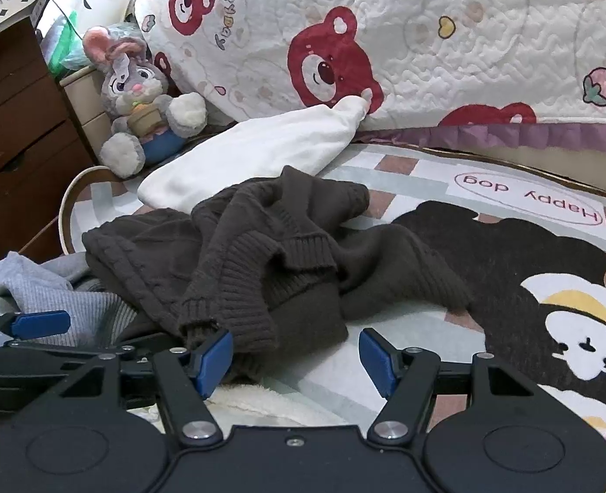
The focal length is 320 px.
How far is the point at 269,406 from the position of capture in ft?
0.732

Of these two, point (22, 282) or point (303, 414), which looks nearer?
point (303, 414)

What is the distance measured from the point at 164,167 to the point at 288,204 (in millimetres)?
360

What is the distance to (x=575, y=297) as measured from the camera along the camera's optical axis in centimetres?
28.9

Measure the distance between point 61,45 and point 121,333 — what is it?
0.917 metres

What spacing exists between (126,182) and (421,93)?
0.759 metres

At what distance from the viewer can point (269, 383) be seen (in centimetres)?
30.0

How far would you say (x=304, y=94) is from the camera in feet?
2.342

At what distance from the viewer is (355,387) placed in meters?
0.285

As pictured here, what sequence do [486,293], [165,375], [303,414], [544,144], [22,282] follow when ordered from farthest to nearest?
[544,144] > [486,293] > [22,282] > [303,414] > [165,375]

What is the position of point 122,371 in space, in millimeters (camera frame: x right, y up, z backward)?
(-53, -36, -80)

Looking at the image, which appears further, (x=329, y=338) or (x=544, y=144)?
(x=544, y=144)

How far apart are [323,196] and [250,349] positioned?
9.60 inches

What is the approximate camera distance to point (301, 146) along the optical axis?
0.578 meters

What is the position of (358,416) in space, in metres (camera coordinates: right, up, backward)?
(0.050, -0.152, -0.262)

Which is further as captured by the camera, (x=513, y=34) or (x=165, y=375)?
(x=513, y=34)

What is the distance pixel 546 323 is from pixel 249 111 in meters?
0.840

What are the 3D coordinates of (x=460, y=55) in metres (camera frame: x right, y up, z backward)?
(0.277, 0.340, -0.453)

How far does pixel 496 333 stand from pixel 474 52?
0.460 m

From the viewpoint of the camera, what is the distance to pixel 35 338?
17.7cm

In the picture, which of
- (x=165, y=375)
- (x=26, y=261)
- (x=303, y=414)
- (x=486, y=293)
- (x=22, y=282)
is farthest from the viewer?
(x=26, y=261)

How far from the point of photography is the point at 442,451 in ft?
0.158

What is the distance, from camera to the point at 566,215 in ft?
1.281
